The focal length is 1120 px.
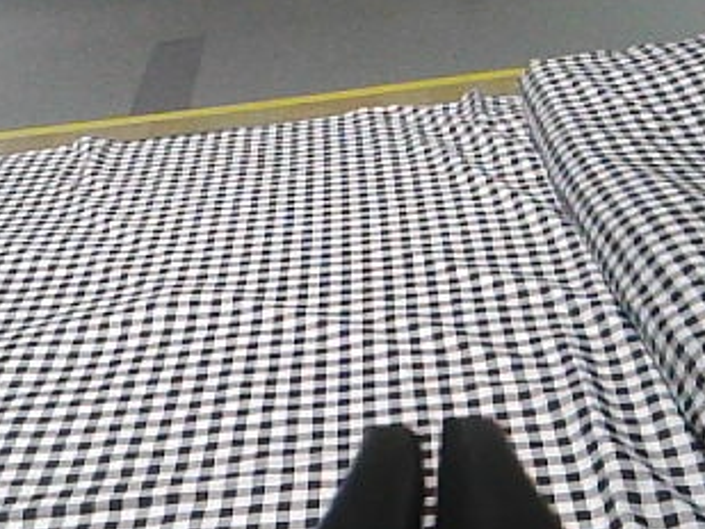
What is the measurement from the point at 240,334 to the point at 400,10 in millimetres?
2859

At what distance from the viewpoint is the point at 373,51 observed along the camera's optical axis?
337.9 centimetres

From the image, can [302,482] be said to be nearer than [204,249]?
Yes

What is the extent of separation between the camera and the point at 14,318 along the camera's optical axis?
110.8 centimetres

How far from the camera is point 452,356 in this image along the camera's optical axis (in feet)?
3.107

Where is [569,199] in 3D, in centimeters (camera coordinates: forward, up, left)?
(114.5, 6.6, -22.2)

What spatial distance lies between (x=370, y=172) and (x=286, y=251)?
0.204m

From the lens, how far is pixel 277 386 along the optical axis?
37.06 inches

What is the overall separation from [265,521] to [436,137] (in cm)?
68.4

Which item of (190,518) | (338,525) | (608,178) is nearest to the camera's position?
(338,525)

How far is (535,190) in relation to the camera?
120.5 centimetres

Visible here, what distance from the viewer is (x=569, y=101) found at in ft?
4.194

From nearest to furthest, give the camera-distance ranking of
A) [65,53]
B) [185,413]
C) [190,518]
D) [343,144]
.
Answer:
[190,518] → [185,413] → [343,144] → [65,53]

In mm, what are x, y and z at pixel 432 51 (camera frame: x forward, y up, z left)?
(3312, 630, -235)

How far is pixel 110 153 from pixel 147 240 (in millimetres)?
306

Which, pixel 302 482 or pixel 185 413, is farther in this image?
pixel 185 413

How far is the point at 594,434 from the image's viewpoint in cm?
82.0

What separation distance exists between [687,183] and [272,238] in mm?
426

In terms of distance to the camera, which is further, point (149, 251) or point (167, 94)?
point (167, 94)

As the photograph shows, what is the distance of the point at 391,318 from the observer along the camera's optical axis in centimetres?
101.3

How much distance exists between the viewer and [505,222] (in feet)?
3.774

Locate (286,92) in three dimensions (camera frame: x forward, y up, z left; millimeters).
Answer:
(3123, 475, 182)

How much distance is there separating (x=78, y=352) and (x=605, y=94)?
643 mm
